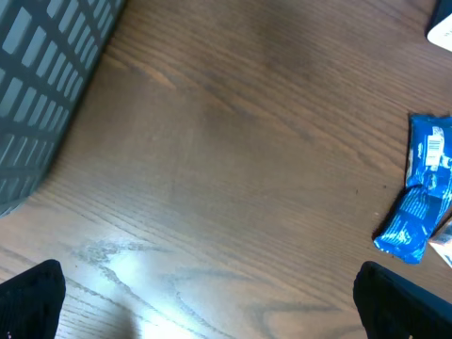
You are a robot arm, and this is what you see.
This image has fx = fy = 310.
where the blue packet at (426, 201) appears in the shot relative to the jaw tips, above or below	above
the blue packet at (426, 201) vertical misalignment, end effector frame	125 millimeters down
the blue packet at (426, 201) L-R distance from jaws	268 millimeters right
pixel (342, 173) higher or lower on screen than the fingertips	higher
